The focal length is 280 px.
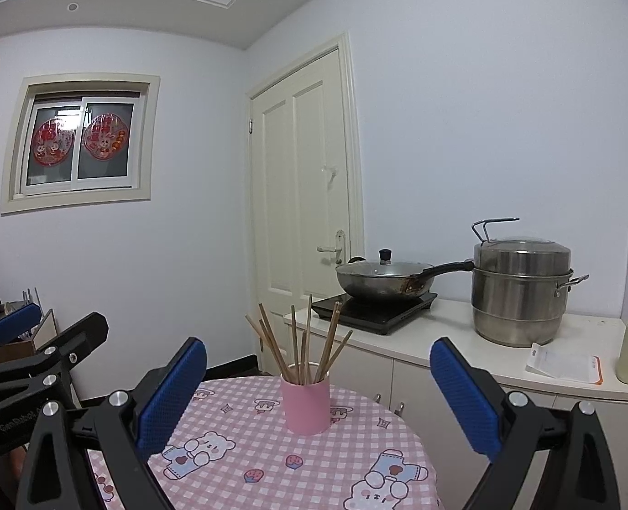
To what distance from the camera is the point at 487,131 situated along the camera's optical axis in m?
0.77

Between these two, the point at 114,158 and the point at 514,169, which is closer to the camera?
the point at 514,169

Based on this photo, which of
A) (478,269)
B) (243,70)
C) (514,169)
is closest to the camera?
(478,269)

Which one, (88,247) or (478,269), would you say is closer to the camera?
(478,269)

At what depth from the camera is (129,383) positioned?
1.37 metres

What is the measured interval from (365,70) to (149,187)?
137.3 cm

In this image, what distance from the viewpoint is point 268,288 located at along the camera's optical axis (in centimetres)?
181.8

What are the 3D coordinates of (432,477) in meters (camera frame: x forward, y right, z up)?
(0.274, 0.164, -0.307)

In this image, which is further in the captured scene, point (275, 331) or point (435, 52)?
point (275, 331)

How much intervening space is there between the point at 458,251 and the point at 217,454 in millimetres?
939

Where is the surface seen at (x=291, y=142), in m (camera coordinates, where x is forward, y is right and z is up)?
(1.526, -0.130, 0.644)

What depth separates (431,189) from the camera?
3.180ft

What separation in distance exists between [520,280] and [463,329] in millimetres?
233

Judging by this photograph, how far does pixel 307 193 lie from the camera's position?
4.800ft

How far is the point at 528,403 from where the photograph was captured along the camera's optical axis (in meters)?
0.06

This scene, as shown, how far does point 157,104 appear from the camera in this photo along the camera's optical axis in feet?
4.74

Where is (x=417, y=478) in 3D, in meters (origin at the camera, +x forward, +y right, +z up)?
(0.277, 0.142, -0.306)

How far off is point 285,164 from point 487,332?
1368 millimetres

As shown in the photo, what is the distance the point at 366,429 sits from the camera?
1.354ft

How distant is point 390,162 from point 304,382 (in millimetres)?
934

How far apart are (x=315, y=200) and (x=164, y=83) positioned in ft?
4.42

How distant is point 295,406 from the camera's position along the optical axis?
0.40 metres

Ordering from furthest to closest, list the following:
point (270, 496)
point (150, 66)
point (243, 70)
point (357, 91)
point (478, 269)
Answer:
point (243, 70) → point (150, 66) → point (357, 91) → point (478, 269) → point (270, 496)
